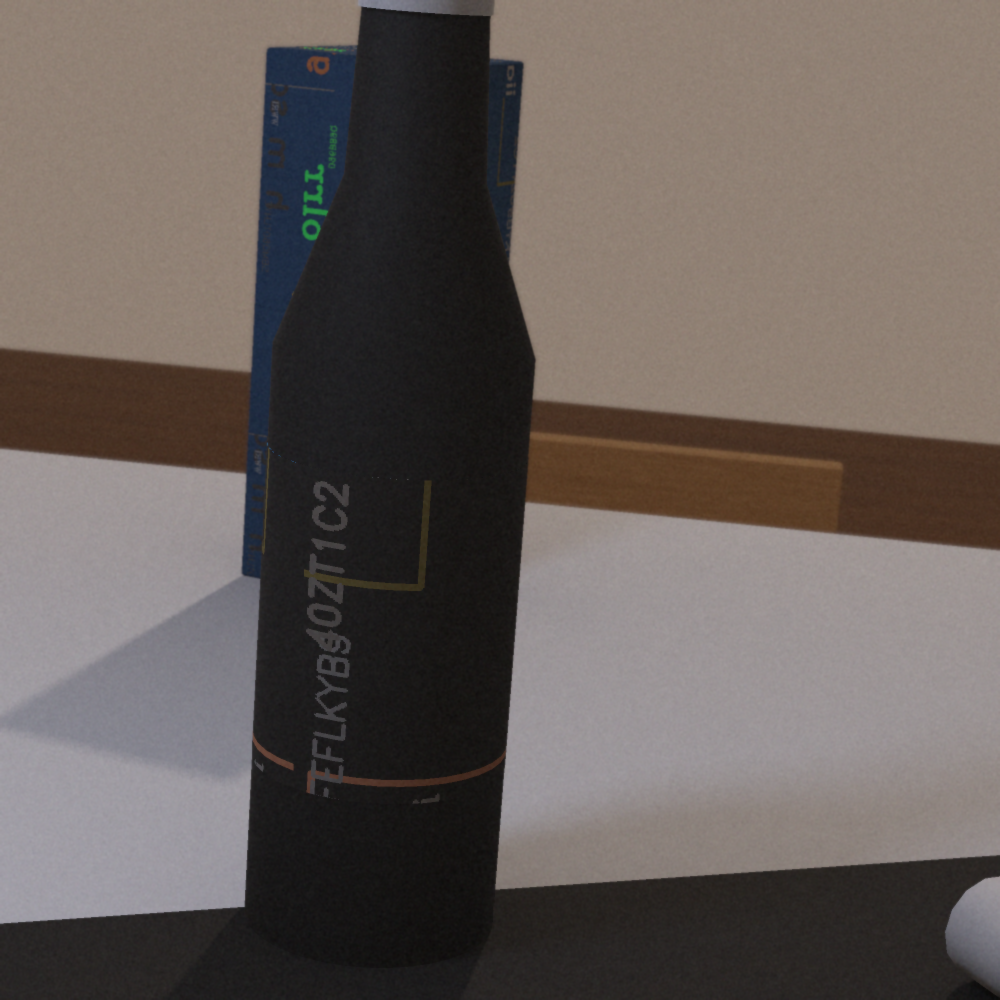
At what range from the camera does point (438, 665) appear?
517 mm

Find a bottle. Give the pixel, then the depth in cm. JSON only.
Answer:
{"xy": [393, 525], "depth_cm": 50.7}

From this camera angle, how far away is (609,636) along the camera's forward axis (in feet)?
2.661

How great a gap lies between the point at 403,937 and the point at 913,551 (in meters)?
0.478

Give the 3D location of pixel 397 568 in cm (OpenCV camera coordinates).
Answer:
(-2.2, 1.5, 50.9)

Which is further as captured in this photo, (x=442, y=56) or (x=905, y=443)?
(x=905, y=443)

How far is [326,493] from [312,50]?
33.5cm

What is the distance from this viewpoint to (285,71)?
0.806 m

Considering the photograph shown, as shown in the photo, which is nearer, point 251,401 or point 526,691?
point 526,691

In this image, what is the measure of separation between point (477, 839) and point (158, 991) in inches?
3.16

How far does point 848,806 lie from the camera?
664 mm

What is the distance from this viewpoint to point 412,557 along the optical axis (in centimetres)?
50.9

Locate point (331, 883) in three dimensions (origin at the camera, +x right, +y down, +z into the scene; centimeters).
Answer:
(-3.8, 8.7, 52.8)

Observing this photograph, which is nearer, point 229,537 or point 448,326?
point 448,326

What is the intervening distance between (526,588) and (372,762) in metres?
0.347

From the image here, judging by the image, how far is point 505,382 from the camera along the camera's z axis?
1.675ft

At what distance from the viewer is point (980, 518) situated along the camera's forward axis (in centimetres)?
432.8

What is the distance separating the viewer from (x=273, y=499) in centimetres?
52.3
